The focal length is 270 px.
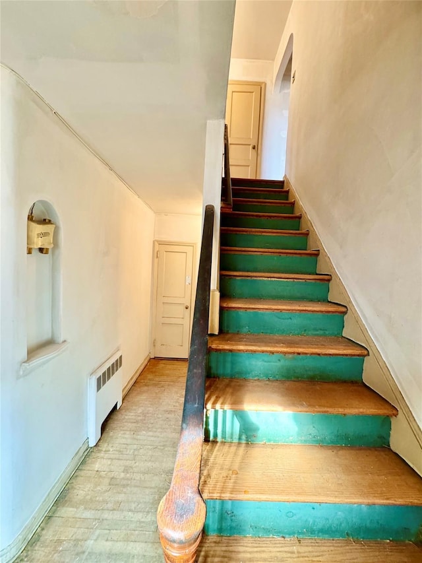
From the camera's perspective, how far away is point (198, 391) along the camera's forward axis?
694mm

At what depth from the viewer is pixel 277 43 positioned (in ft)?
14.2

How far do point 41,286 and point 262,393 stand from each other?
1.44 meters

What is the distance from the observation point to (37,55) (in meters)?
1.12

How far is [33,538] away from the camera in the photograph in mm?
1512

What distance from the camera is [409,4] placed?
1191mm

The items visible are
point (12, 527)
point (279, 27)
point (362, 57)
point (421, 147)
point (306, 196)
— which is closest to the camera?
point (421, 147)

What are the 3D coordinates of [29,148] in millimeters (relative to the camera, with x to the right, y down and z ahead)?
(-960, -700, 1435)

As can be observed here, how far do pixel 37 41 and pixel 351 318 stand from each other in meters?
1.95

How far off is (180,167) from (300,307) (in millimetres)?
1581

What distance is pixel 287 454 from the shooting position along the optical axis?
43.7 inches

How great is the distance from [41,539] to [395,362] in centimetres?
210

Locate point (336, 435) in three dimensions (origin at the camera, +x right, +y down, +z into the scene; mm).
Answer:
(541, 665, 1170)

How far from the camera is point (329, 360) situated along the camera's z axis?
1.40 metres

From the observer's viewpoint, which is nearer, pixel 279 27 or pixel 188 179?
pixel 188 179

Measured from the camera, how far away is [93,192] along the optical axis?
2.25m

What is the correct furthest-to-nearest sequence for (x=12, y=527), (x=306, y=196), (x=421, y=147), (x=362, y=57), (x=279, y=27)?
(x=279, y=27), (x=306, y=196), (x=362, y=57), (x=12, y=527), (x=421, y=147)

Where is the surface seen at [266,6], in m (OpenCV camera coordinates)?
(0.76, -3.81, 3.77)

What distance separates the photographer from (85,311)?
7.09ft

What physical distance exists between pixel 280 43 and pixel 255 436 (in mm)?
5436

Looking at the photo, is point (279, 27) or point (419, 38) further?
point (279, 27)

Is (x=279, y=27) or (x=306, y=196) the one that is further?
(x=279, y=27)

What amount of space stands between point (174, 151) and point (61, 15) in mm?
1140
